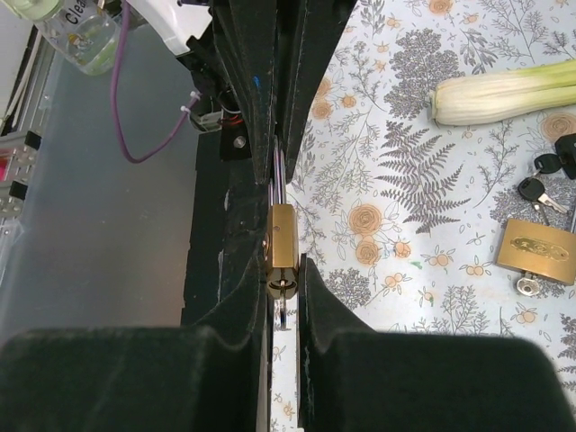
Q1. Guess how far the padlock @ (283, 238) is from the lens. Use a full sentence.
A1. In this image, the depth of the padlock @ (283, 238) is roughly 124 mm.

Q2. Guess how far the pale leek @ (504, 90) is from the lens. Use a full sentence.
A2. In this image, the depth of the pale leek @ (504, 90) is roughly 382 mm.

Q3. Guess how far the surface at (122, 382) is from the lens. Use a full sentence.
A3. In this image, the depth of the surface at (122, 382) is roughly 31 mm.

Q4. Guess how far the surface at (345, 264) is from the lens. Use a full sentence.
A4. In this image, the depth of the surface at (345, 264) is roughly 420 mm.

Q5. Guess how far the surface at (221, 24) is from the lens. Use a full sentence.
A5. In this image, the depth of the surface at (221, 24) is roughly 153 mm.

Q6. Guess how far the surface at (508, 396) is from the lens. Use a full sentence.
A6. In this image, the depth of the surface at (508, 396) is roughly 30 mm.

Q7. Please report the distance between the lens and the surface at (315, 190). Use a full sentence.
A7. The estimated depth of the surface at (315, 190) from the camera is 463 mm.

